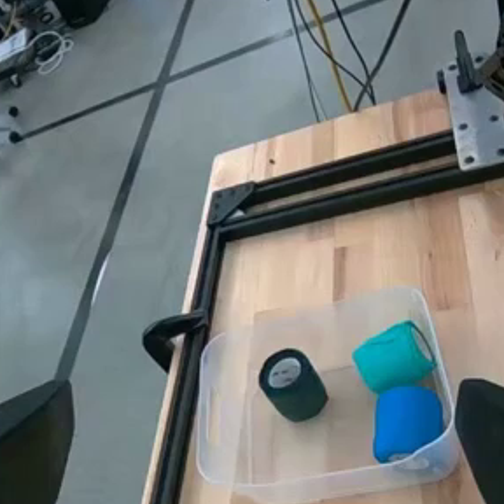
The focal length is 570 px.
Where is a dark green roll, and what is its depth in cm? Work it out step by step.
Pixel: (291, 384)
Edge pixels: (272, 355), (313, 416)
Span in the image = sqrt((313 - 272)**2 + (416 - 355)**2) = 73 px
True span ~ 6.5 cm
Depth = focal length * true span / span in the image = 570 * 6.5 / 73 = 50.8 cm
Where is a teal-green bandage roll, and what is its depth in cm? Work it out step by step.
Pixel: (392, 357)
Edge pixels: (380, 333), (407, 384)
Span in the image = sqrt((407 - 380)**2 + (384 - 333)**2) = 58 px
True span ~ 4.6 cm
Depth = focal length * true span / span in the image = 570 * 4.6 / 58 = 45.2 cm
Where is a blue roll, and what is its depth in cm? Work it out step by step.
Pixel: (408, 408)
Edge pixels: (408, 387), (408, 454)
Span in the image = 454 - 387 = 67 px
True span ~ 5.2 cm
Depth = focal length * true span / span in the image = 570 * 5.2 / 67 = 44.2 cm
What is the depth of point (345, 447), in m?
0.469
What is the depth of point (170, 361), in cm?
64.6
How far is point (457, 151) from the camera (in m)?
0.578
